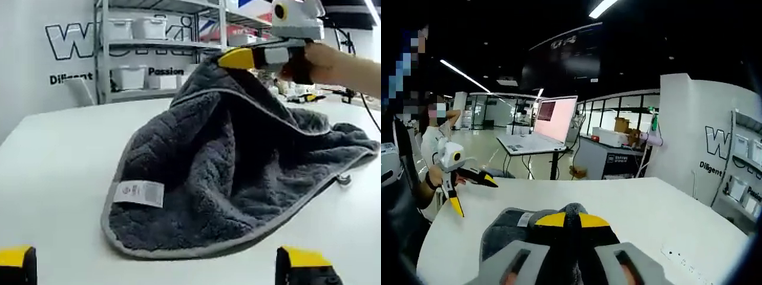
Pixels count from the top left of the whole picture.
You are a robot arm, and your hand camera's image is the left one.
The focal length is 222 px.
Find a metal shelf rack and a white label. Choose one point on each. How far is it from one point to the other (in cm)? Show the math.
Metal shelf rack: at (150, 43), depth: about 208.4 cm
White label: at (141, 194), depth: about 21.2 cm
Offset across the image: about 113.4 cm
Depth offset = 208.4 - 21.2 = 187.2 cm
Straight-line distance = sqrt(offset across the image^2 + depth offset^2) = sqrt(113.4^2 + 187.2^2) = 218.9 cm
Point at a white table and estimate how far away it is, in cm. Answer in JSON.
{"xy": [45, 179], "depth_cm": 30.2}
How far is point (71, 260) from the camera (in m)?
0.160
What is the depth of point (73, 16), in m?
2.152
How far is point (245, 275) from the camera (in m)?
0.142
